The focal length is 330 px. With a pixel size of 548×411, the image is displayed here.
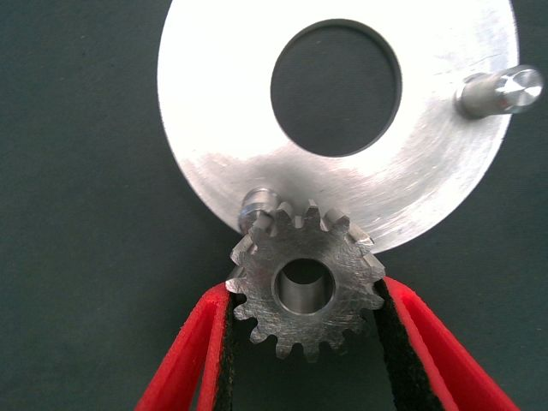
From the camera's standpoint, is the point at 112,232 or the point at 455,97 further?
the point at 112,232

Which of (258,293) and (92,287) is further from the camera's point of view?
(92,287)

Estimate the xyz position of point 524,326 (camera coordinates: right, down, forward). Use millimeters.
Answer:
(116, 54, 152)

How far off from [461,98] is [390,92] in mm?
25

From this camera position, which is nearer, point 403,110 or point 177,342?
point 177,342

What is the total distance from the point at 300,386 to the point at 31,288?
136mm

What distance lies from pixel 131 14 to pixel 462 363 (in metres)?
0.153

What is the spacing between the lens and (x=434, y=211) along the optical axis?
133mm

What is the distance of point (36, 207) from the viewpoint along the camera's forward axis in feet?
0.470

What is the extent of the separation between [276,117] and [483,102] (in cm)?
7.2

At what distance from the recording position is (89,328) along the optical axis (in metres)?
0.157

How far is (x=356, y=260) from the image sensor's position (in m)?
0.082

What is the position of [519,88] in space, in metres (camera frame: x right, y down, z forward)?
(0.073, -0.037, 0.098)

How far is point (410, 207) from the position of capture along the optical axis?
5.22 inches

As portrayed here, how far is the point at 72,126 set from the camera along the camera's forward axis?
5.30 inches

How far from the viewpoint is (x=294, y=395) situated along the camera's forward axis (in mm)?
162

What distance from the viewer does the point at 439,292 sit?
0.148 m

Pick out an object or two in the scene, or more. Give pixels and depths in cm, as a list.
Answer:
- pin (259, 205): 10.7 cm
- gear (306, 286): 10.3 cm
